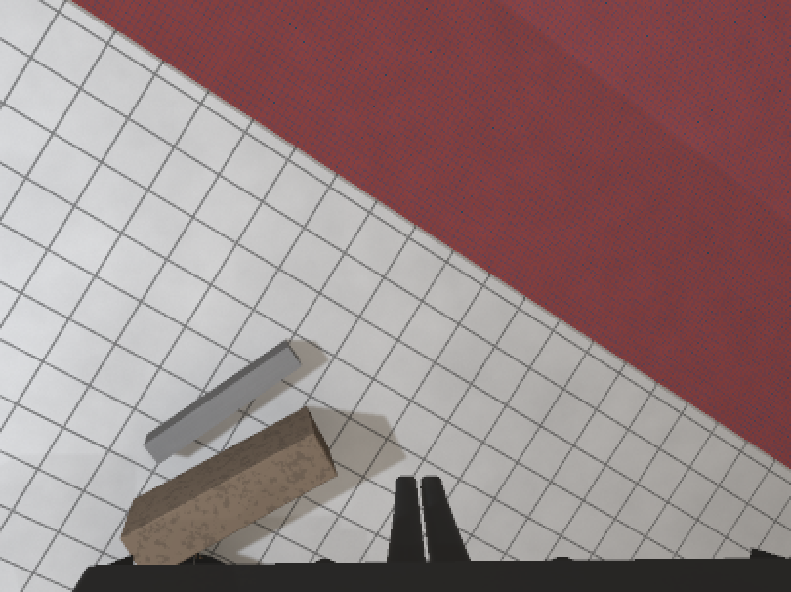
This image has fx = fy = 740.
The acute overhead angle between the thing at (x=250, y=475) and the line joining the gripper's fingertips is 26 deg.
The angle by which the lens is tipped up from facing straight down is 15 deg.
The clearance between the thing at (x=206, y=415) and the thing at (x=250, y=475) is 1.7 centimeters.
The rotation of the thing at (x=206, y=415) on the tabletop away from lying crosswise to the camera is 33 deg.
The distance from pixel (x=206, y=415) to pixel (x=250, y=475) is 4.6 centimeters.
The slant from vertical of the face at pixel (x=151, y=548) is 90 deg.
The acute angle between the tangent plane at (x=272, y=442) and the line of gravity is 0 deg.
